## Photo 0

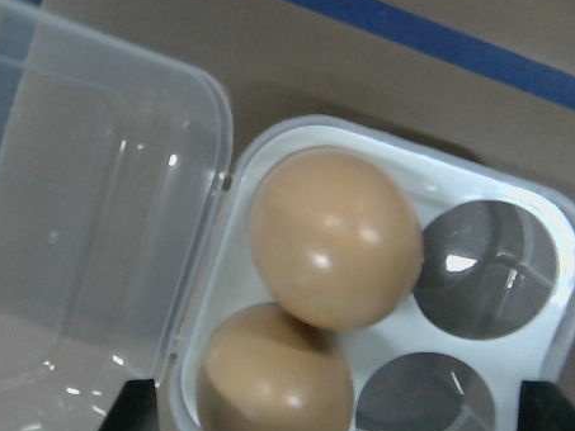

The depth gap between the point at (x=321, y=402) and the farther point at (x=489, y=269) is 0.04 metres.
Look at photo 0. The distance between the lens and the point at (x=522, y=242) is 0.17 metres.
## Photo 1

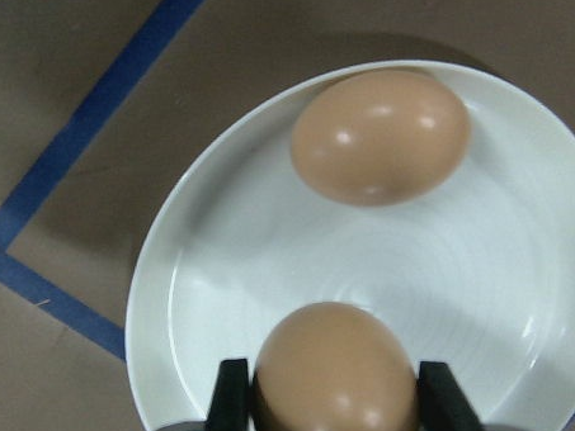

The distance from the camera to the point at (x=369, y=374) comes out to 0.14 metres.
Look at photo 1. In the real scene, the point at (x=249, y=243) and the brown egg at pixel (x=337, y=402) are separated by 0.09 metres, point to point.
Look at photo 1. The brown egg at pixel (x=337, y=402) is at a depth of 0.13 metres.
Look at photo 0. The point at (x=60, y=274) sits 0.19 metres from the camera.
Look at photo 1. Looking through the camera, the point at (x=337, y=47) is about 0.20 metres away.
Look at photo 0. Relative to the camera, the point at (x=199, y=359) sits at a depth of 0.16 metres.
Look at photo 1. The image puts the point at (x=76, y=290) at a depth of 0.21 metres.
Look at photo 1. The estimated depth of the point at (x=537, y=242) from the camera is 0.23 metres.
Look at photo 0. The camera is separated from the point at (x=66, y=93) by 0.18 metres.
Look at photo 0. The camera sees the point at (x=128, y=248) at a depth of 0.19 metres.
